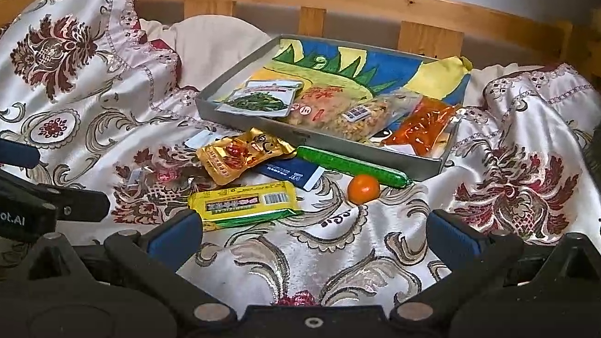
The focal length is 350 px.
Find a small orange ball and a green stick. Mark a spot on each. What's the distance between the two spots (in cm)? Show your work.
Small orange ball: at (364, 189), depth ≈ 33.8 cm
Green stick: at (351, 166), depth ≈ 37.2 cm
Difference in the image plane ≈ 2.1 cm
Depth difference = 37.2 − 33.8 = 3.4 cm
Distance = √(difference in the image plane² + depth difference²) = √(2.1² + 3.4²) = 4.0 cm
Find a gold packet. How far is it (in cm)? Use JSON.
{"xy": [241, 157], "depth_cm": 37.6}
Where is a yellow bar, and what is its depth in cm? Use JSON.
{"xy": [245, 203], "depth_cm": 31.2}
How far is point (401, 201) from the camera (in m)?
0.29
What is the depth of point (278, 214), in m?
0.31
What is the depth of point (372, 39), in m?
0.61
